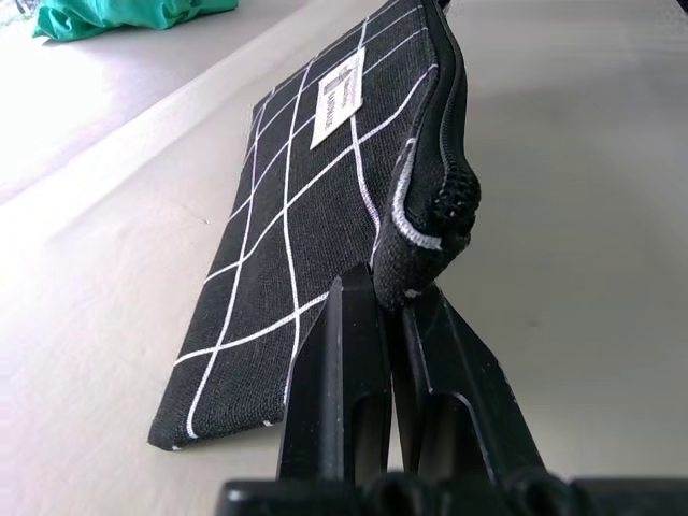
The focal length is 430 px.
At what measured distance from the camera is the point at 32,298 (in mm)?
184

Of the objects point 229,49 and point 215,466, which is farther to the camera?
point 229,49

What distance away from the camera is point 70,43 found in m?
0.463

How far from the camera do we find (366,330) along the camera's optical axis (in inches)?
2.69

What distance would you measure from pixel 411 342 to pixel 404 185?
26 millimetres

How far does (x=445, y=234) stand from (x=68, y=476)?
5.35 inches

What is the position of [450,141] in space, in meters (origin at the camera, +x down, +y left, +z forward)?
(-0.022, -0.020, 0.079)

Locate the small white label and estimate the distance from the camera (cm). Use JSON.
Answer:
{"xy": [337, 99], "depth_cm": 17.0}

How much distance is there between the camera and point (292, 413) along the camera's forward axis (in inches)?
2.39

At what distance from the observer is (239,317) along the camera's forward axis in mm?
145

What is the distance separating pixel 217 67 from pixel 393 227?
34.8cm

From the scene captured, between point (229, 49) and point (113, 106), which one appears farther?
point (229, 49)

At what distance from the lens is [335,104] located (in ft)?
0.551

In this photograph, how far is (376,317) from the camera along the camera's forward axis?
7.1 centimetres

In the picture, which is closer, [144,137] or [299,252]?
[299,252]

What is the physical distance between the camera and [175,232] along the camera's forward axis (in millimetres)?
206

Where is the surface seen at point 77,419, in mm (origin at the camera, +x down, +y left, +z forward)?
(54, 88, 141)

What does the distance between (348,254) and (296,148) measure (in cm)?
7.9
